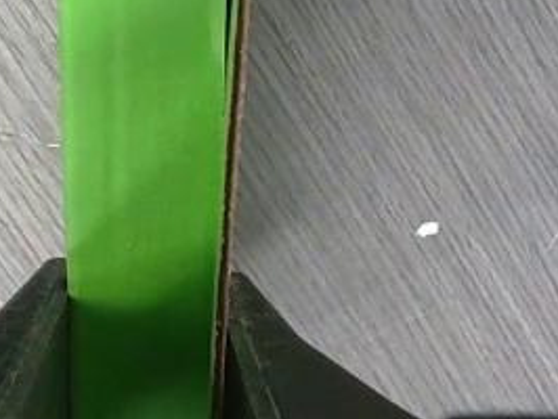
Operator: What's the range from the camera to the spot at (133, 346)? Tell me briefly.
Robot: 0.120 metres or so.
Operator: In the actual world, the spot at (179, 292) is how far from the spot at (93, 68)? Tell me briefly.
Robot: That's roughly 0.034 metres.
Operator: Work out how far the spot at (154, 283) is from the spot at (162, 145). Tell me briefly.
Robot: Around 0.021 metres.
Operator: distance from camera to the spot at (340, 254)? Tell me briefly.
Robot: The camera is 0.203 metres from the spot at (340, 254).
Operator: Camera distance of the spot at (162, 145)? Tell me briefly.
Robot: Approximately 0.110 metres.
Operator: Is the spot at (93, 68) more than 0.07 metres from where the picture was taken? (yes/no)
Robot: Yes.
Operator: How far away from the viewer does the spot at (154, 283) sit? Tell me briefly.
Robot: It's roughly 0.117 metres from the lens.
Operator: Could you estimate how far the spot at (235, 9) is from the camera? Tell me briefly.
Robot: It's about 0.104 metres away.
